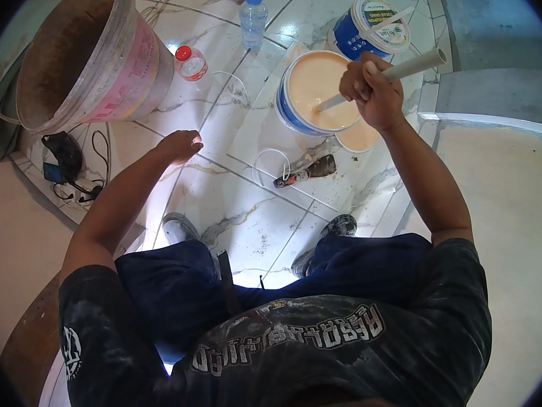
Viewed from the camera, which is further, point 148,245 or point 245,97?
point 148,245

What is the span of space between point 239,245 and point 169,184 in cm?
29.4

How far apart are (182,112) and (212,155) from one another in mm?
160

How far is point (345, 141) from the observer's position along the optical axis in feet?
1.97

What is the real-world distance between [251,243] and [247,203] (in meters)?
0.14

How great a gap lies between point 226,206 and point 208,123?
0.829ft

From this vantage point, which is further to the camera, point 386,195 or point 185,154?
point 386,195

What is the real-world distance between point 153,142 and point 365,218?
760 millimetres

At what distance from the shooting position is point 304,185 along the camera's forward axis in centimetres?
63.1

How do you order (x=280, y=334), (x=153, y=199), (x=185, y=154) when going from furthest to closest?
(x=153, y=199), (x=185, y=154), (x=280, y=334)

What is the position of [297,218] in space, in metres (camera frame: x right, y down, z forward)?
(0.085, 0.050, 0.676)

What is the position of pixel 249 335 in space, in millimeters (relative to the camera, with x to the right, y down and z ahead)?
(-27, 159, 215)

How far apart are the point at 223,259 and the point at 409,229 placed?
0.58 metres

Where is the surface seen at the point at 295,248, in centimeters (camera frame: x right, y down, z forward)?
(8.3, 15.5, 70.4)

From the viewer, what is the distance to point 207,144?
560 mm

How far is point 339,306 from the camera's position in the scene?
256mm

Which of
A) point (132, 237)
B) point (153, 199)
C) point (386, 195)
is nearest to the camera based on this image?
point (132, 237)

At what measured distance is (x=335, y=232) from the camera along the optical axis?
0.66 meters

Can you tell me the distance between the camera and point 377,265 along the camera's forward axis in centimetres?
31.7

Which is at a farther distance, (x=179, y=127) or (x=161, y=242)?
(x=161, y=242)

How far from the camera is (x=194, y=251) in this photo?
0.49 metres

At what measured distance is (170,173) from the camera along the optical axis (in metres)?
0.57

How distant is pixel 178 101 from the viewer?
0.51 metres
